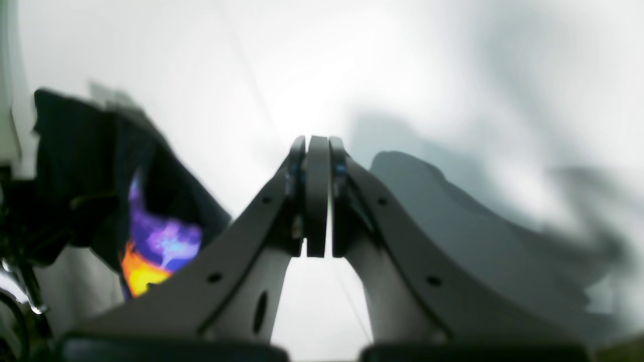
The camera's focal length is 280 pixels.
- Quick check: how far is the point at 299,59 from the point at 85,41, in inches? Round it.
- 12 in
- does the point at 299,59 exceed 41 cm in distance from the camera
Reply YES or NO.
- NO
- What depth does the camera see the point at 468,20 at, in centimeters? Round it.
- 12 cm
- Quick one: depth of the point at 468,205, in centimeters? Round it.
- 14 cm
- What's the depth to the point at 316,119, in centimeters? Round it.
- 17 cm
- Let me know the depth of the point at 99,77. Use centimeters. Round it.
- 31 cm
